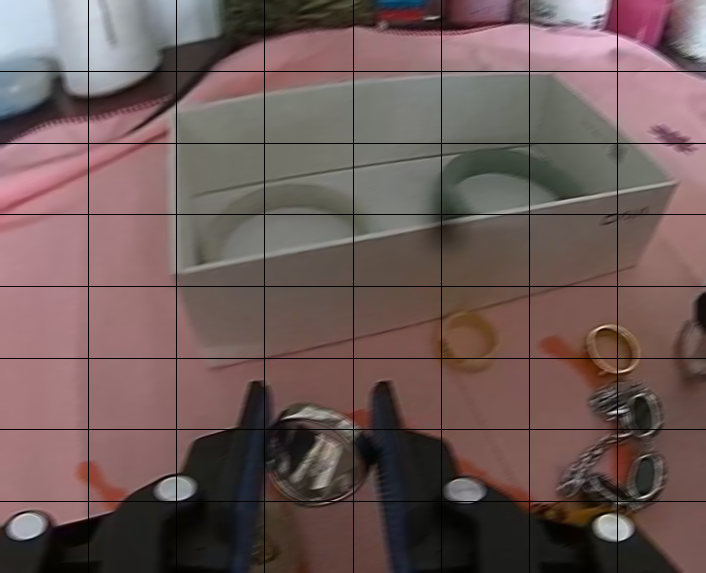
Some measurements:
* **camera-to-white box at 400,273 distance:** 149 mm.
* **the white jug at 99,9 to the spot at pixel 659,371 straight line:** 363 mm.
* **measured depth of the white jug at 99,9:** 252 mm.
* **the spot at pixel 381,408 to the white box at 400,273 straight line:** 51 mm.
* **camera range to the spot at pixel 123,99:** 292 mm.
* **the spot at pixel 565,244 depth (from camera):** 164 mm.
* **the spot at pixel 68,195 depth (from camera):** 213 mm.
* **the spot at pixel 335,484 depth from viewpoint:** 106 mm.
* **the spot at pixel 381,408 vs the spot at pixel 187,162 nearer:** The spot at pixel 381,408.
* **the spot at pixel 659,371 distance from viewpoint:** 160 mm.
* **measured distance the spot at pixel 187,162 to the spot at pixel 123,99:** 149 mm.
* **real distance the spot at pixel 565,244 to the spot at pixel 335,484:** 115 mm.
